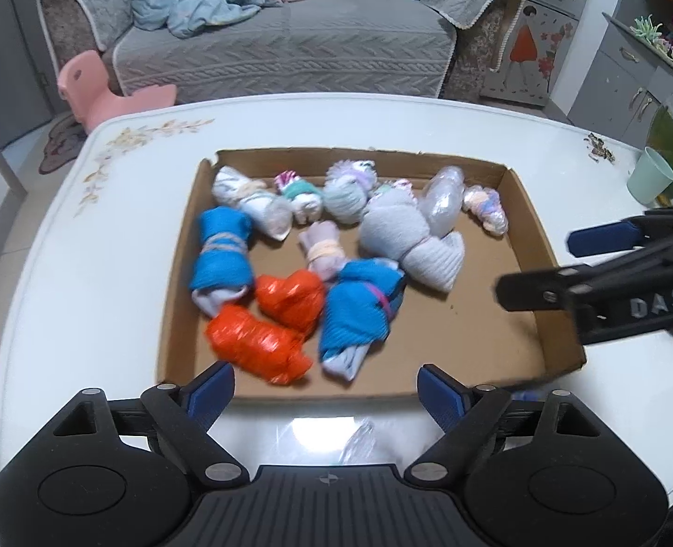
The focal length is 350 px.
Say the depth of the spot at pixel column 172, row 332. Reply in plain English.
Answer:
From the lens, the spot at pixel column 172, row 332 is about 8.3in away.
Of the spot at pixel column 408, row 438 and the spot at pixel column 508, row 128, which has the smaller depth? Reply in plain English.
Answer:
Of the spot at pixel column 408, row 438 and the spot at pixel column 508, row 128, the lower depth value goes to the spot at pixel column 408, row 438.
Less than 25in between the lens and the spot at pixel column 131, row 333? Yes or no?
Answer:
yes
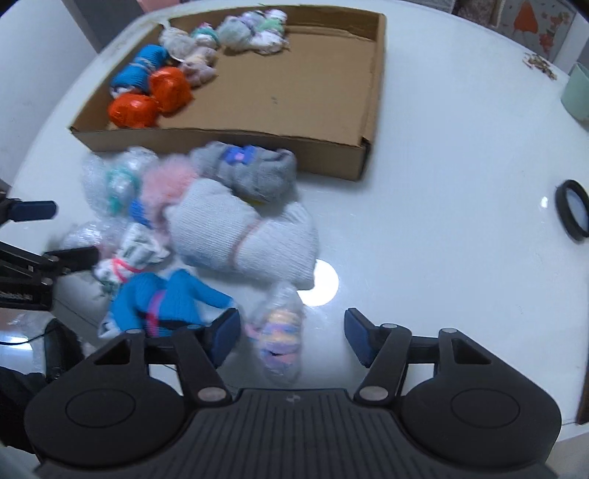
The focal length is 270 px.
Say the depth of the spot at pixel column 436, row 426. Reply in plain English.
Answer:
From the lens, the spot at pixel column 436, row 426 is about 1.7in away.
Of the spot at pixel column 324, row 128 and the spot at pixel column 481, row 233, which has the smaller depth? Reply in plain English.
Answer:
Of the spot at pixel column 324, row 128 and the spot at pixel column 481, row 233, the lower depth value goes to the spot at pixel column 481, row 233.
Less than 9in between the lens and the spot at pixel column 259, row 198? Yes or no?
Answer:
yes
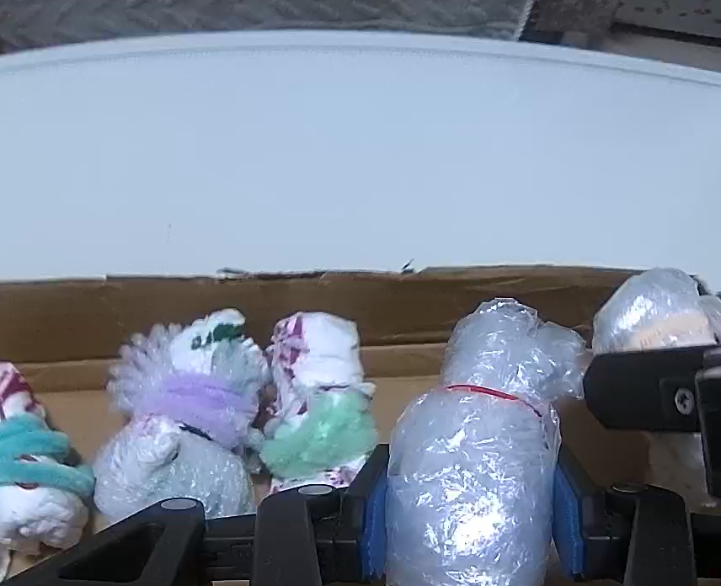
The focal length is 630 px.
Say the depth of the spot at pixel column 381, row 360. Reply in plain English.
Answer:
From the lens, the spot at pixel column 381, row 360 is about 7.5in away.
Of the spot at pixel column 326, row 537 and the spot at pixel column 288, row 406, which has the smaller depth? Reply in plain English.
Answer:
Of the spot at pixel column 326, row 537 and the spot at pixel column 288, row 406, the lower depth value goes to the spot at pixel column 326, row 537.
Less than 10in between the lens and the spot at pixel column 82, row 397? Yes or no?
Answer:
yes
